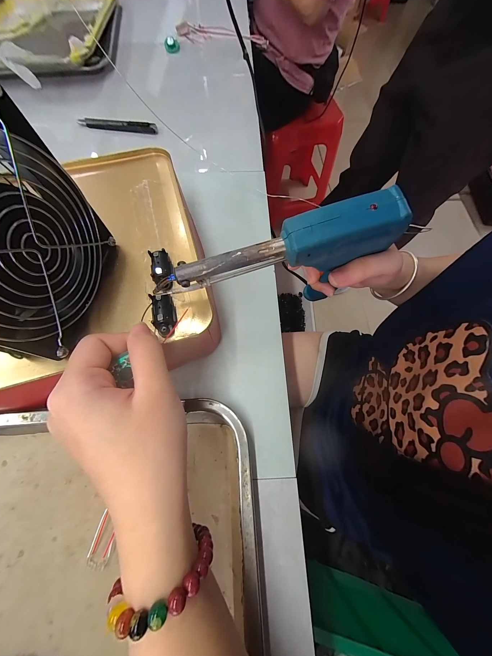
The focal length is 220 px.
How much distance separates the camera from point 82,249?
16.9cm

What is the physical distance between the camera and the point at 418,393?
216mm

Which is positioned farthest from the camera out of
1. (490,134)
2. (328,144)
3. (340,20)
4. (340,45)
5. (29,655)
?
(340,45)

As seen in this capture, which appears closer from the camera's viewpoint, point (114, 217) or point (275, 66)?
point (114, 217)

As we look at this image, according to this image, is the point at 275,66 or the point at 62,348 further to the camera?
the point at 275,66

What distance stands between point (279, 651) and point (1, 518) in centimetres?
24.0

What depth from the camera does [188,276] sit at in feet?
0.513

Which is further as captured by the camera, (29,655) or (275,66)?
(275,66)

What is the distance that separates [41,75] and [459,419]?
743mm

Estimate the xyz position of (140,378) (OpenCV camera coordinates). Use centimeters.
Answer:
(-6.4, 3.0, 13.2)

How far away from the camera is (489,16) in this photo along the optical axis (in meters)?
0.400

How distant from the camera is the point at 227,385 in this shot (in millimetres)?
229

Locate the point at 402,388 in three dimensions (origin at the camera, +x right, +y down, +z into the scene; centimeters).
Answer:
(16.8, 6.5, 24.4)

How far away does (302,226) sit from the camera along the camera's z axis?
0.478 ft

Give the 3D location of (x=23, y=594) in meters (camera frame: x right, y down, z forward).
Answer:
(-0.166, 0.198, 0.166)

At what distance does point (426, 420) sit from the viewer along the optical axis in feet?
0.649

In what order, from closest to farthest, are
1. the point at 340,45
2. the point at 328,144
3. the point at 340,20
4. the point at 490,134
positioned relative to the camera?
the point at 490,134 → the point at 340,20 → the point at 328,144 → the point at 340,45

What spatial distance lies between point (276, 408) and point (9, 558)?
243mm

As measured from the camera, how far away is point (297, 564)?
0.610 feet

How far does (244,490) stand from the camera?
0.181m

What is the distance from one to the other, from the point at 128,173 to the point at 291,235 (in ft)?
0.723

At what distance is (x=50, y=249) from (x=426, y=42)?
818 millimetres

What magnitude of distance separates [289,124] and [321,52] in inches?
7.69
